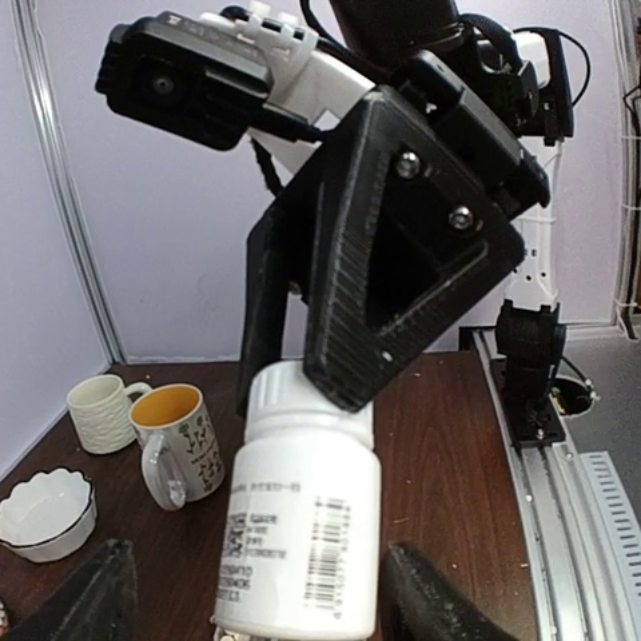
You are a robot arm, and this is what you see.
Imagine a barrier running down the left edge of the frame. Which would be nearer to it sideways, the white bottle near (299, 557) or the cream mug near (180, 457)?
Options: the white bottle | the cream mug
-> the cream mug
Hit the cream mug sideways toward the farthest side edge of the frame. Which way is that, left or right?
Options: right | left
-> right
